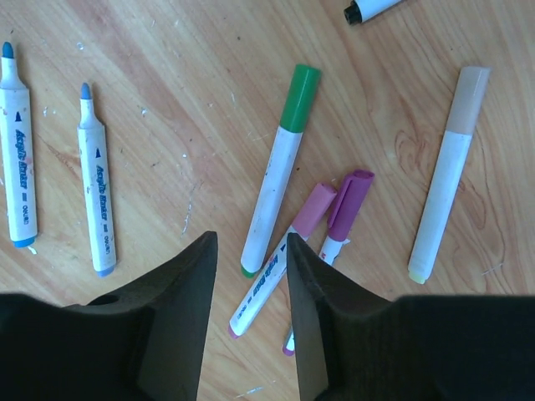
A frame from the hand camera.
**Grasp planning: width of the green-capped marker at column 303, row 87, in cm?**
1.2 centimetres.

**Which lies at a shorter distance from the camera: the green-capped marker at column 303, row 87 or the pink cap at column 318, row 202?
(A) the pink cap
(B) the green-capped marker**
B

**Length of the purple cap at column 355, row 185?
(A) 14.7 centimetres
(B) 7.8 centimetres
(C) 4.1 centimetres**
C

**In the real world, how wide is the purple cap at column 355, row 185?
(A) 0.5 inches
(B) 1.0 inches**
A

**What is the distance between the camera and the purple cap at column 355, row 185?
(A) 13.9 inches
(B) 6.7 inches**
B

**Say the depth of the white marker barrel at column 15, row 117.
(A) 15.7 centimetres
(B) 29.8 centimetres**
A

